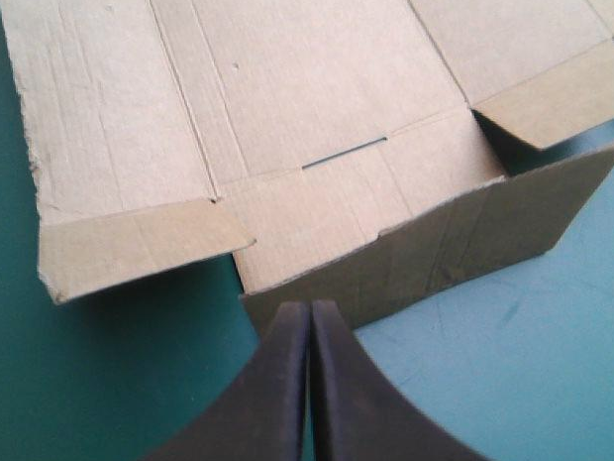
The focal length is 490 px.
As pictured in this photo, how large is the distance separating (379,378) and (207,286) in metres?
0.222

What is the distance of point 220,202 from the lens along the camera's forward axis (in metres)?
0.308

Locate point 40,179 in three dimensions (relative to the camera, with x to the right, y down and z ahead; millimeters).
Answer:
(-158, -30, 292)

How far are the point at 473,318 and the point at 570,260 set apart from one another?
0.069 m

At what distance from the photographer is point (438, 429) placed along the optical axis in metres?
0.069

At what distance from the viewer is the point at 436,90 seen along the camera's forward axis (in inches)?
13.24

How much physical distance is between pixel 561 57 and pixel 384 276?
0.761ft

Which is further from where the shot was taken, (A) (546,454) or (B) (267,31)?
(B) (267,31)

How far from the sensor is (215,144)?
326 mm

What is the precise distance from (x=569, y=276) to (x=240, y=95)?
0.239 m

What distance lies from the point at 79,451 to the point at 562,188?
10.88 inches

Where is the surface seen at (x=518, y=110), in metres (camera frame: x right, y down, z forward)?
(0.128, -0.073, 0.296)

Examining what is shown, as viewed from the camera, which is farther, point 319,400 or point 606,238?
point 606,238

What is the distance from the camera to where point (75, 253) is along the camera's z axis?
0.780 ft

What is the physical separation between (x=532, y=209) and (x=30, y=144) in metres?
0.289

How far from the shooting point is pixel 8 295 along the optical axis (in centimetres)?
29.6

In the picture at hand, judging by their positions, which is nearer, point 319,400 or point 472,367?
point 319,400

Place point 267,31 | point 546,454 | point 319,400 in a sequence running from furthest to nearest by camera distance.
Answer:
point 267,31, point 546,454, point 319,400

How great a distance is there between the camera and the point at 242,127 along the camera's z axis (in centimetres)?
33.0

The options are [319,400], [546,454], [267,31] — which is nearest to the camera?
[319,400]

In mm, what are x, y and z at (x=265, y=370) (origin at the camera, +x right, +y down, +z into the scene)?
(-7, 24, 86)

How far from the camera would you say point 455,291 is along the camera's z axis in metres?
0.290

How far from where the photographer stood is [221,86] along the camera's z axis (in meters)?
0.342
